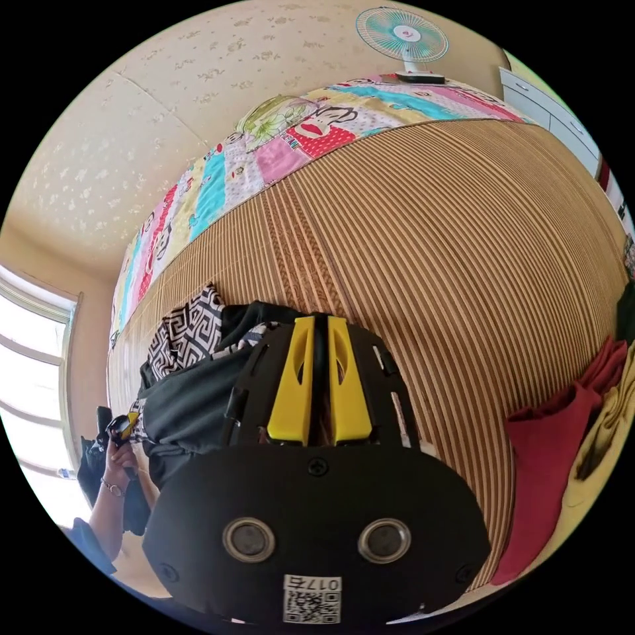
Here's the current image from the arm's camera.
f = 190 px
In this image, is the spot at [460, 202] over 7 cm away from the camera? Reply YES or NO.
YES
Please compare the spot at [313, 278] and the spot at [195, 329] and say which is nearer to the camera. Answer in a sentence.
Pretty sure it's the spot at [313, 278].
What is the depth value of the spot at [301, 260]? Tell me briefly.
Somewhere near 22.4 cm.
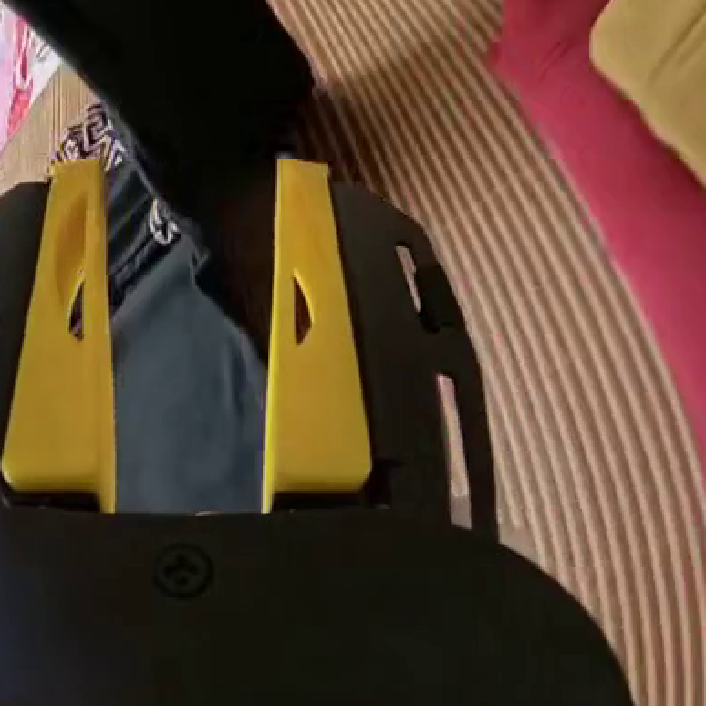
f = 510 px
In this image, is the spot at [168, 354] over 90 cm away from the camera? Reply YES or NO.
NO
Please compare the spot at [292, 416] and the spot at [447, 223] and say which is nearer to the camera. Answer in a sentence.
Pretty sure it's the spot at [292, 416].
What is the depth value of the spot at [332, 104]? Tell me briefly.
Somewhere near 32.3 cm.
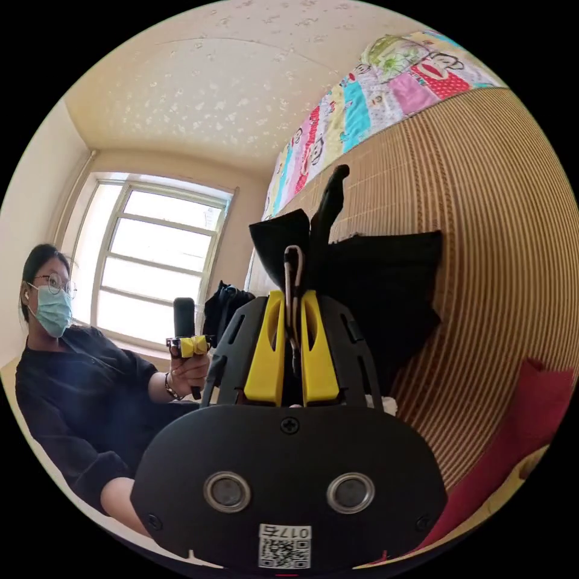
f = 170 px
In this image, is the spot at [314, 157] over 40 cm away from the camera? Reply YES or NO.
YES
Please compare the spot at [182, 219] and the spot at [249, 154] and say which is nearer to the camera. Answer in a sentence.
Pretty sure it's the spot at [249, 154].
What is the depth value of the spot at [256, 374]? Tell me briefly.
Somewhere near 6.7 cm.
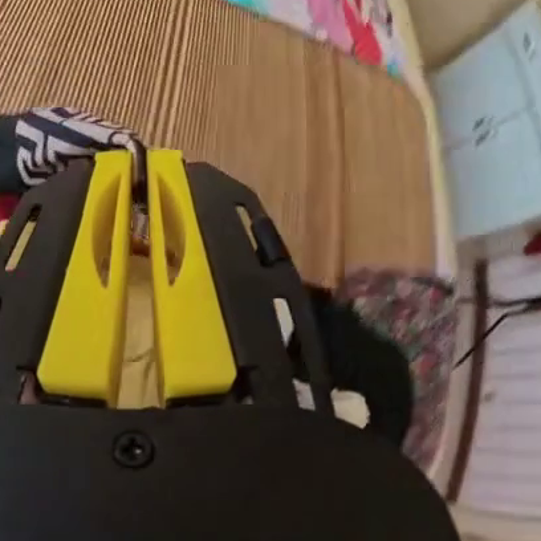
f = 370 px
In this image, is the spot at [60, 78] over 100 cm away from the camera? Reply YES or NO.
NO
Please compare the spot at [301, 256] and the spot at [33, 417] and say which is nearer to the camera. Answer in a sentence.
Pretty sure it's the spot at [33, 417].
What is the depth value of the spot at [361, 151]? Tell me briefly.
Somewhere near 72.9 cm.
